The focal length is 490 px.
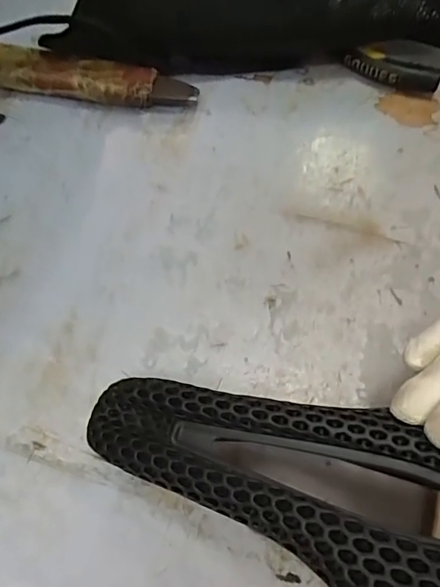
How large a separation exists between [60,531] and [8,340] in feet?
0.341

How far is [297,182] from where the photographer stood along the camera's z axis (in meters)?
0.322

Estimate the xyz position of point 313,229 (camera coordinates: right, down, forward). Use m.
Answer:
(0.057, -0.039, 0.302)

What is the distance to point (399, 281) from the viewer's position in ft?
0.925

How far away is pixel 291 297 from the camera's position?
27.9 centimetres

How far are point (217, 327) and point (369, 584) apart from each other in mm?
146

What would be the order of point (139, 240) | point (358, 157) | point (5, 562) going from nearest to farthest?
point (5, 562) → point (139, 240) → point (358, 157)

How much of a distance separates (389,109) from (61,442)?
309 millimetres

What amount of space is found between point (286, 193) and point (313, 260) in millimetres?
52

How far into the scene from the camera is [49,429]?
0.774 ft

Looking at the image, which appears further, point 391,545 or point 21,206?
point 21,206

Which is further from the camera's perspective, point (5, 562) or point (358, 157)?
point (358, 157)

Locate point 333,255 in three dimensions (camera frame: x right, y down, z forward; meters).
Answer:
(0.068, -0.023, 0.295)

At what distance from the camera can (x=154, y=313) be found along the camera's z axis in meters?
0.271

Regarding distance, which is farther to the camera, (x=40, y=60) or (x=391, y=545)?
(x=40, y=60)

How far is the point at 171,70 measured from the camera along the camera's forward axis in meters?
0.371

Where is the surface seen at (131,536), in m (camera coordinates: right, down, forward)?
(-0.040, 0.109, 0.213)

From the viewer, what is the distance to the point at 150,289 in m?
0.279

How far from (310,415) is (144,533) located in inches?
3.67

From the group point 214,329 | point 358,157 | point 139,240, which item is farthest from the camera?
point 358,157

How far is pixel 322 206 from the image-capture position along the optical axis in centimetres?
31.0

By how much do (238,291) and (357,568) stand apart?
0.157 metres

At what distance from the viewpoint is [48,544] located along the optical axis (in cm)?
21.0
